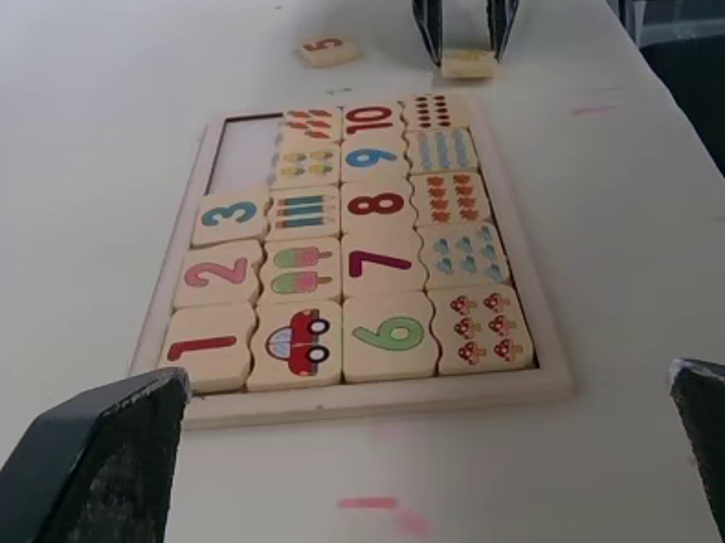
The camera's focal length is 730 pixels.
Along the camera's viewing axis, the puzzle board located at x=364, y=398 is 8 in out.
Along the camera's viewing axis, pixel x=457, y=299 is 9 in out.
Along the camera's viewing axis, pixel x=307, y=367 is 8 in out.
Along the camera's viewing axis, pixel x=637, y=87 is 14 in out.
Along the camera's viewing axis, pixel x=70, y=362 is 9 in out.
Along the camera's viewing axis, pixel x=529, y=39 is 16 in out.
